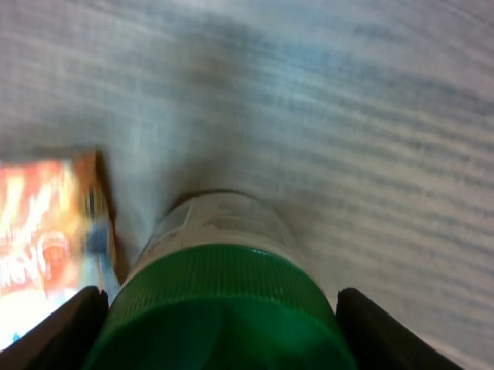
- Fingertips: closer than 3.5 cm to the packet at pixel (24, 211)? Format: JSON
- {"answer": false}
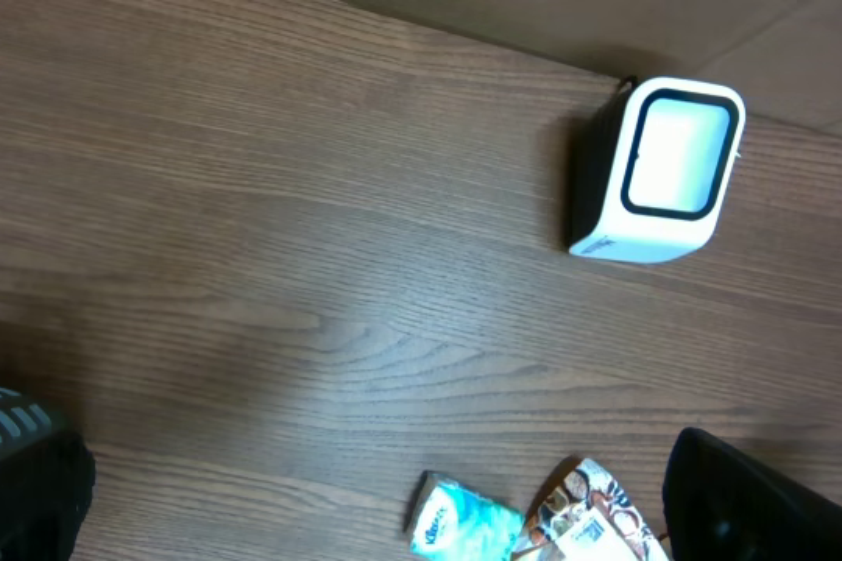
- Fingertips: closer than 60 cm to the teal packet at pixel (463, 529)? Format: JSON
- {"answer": true}
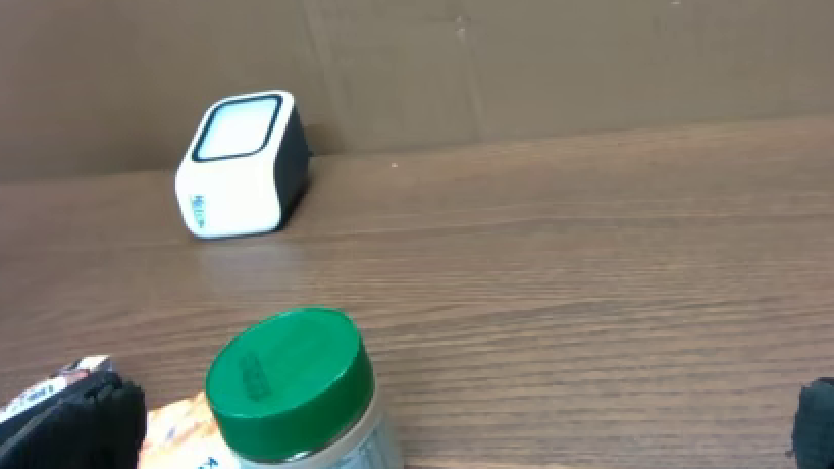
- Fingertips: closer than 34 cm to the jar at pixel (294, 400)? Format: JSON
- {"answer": true}
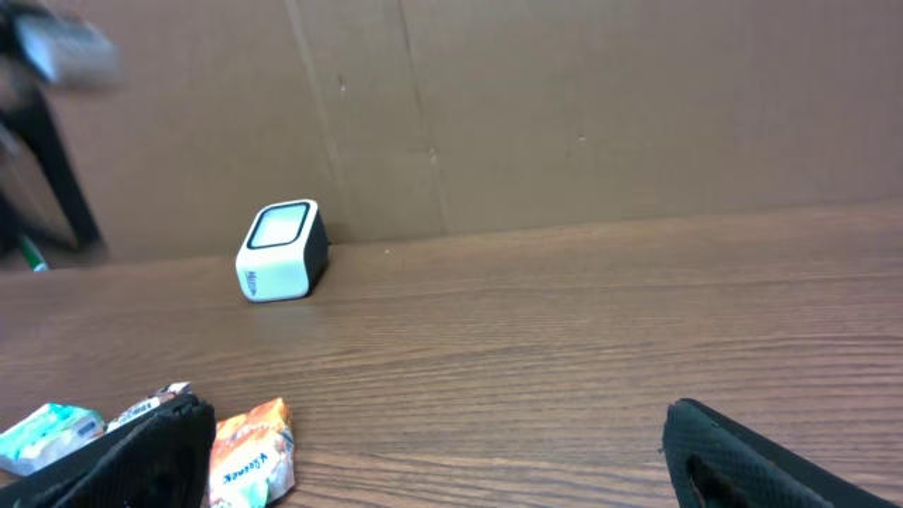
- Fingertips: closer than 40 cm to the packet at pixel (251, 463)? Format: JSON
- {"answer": true}
